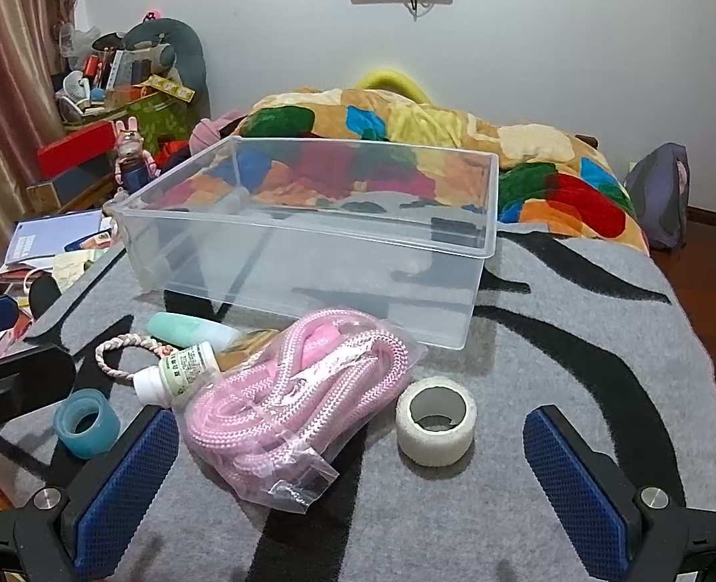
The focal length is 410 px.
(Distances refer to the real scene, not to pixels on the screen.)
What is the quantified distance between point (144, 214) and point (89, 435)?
0.150 m

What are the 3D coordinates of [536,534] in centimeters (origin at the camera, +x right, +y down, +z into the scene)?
(7.9, 10.7, 14.5)

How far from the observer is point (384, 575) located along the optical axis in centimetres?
13.8

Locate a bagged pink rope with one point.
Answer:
[291, 398]

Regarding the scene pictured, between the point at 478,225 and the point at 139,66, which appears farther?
the point at 139,66

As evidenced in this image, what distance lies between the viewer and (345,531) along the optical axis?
15.6 cm

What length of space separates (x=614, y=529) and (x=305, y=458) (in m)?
0.118

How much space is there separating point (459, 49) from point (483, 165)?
58.19 inches

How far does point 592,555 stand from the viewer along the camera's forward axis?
6.1 cm

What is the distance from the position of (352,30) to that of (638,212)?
4.669 feet

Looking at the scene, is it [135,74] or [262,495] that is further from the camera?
[135,74]

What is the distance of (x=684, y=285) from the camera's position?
121.1cm

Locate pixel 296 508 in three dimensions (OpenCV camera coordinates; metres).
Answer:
(-0.025, 0.089, 0.150)

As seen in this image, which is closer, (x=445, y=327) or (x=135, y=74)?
(x=445, y=327)

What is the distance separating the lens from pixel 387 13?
1.415 meters

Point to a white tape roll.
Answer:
(436,419)

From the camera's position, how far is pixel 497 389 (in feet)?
0.704

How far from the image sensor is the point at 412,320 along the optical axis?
24.0cm

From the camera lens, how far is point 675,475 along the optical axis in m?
0.153
